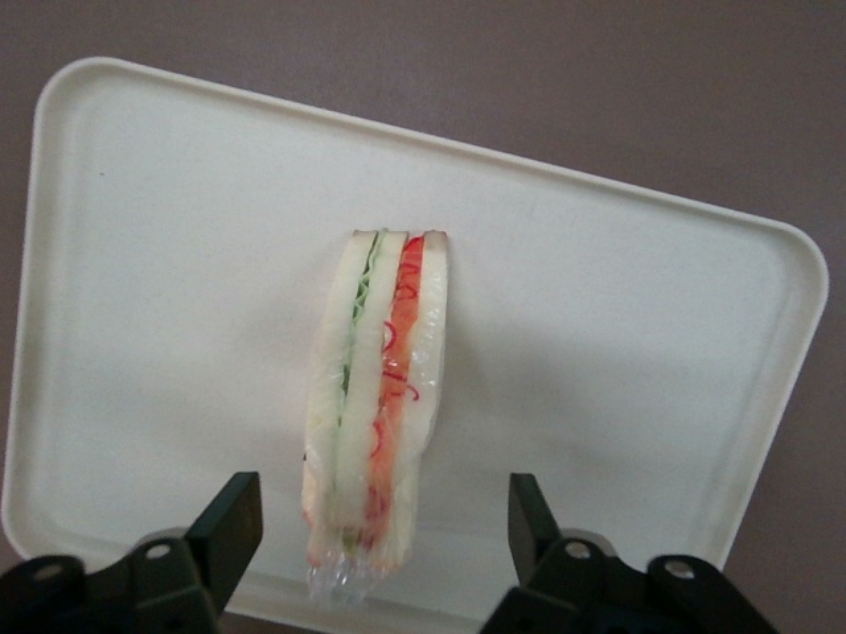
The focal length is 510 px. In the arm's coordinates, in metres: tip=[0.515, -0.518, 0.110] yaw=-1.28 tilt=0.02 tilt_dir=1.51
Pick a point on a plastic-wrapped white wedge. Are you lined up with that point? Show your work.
Plastic-wrapped white wedge: pixel (374, 395)
Spot straight below the gripper: (394, 457)
Error right in the picture ≈ -0.008 m
Error up in the picture ≈ 0.019 m
Picture right, in the arm's axes = (cos(yaw), sin(yaw)) = (cos(-1.28), sin(-1.28)) = (0.287, -0.958)
Picture up, in the arm's axes = (-sin(yaw), cos(yaw)) = (0.958, 0.287)
Move = error right · picture right + error up · picture up = -0.008 · (0.287, -0.958) + 0.019 · (0.958, 0.287) = (0.016, 0.013) m
Goal = tip + move = (0.515, -0.518) + (0.016, 0.013) = (0.531, -0.505) m
Length of the move = √(0.016² + 0.013²) = 0.021 m
Lined up (within 0.02 m)? 0.021 ≥ 0.02, so no
